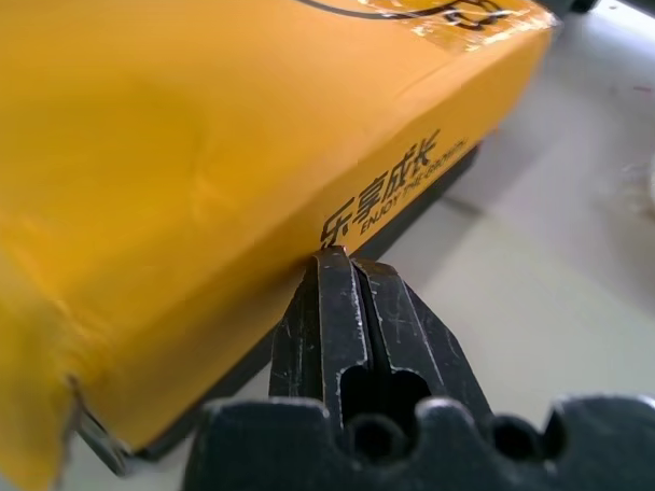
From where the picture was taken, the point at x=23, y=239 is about 82 mm away.
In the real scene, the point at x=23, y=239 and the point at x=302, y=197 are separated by 56 mm, point to point.
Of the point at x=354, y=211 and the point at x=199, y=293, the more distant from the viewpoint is the point at x=354, y=211.
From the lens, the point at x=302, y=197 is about 85 mm away.
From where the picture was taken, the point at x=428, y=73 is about 119 mm away.
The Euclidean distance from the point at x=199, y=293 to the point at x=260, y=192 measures 23 mm.
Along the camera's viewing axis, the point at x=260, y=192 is 83 mm out.
